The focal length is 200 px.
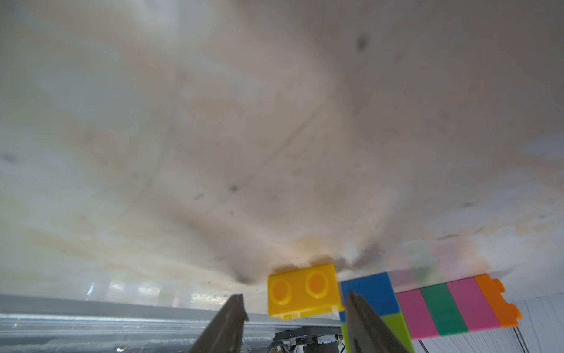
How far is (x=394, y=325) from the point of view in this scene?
96 mm

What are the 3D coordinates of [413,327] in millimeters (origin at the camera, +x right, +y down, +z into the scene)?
(100, 106, 145)

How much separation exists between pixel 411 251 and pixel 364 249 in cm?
2.3

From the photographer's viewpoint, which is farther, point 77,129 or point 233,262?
point 233,262

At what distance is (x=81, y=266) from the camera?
0.066 meters

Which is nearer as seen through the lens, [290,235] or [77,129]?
[77,129]

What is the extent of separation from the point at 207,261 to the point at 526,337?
0.707 metres

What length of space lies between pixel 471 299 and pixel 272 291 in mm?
152

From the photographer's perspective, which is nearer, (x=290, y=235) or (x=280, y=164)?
(x=280, y=164)

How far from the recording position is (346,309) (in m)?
0.091

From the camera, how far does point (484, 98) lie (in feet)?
0.099

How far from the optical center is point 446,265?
0.105 metres

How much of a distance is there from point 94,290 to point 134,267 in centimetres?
3.5

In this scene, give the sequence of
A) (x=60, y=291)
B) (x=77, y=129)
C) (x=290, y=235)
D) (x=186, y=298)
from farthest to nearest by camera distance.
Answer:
1. (x=186, y=298)
2. (x=60, y=291)
3. (x=290, y=235)
4. (x=77, y=129)

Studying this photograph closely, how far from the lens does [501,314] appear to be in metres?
0.125

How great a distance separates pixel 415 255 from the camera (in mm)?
86

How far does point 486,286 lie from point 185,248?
0.640ft

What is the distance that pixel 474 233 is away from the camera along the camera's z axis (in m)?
0.072

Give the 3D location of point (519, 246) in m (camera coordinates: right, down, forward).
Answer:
(0.113, 0.031, 0.090)

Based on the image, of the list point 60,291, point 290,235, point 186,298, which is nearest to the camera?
point 290,235

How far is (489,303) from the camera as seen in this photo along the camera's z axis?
0.130 m

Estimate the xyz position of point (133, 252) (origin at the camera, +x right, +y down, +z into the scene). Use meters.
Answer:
(-0.044, 0.021, 0.061)

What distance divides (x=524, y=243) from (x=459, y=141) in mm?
100
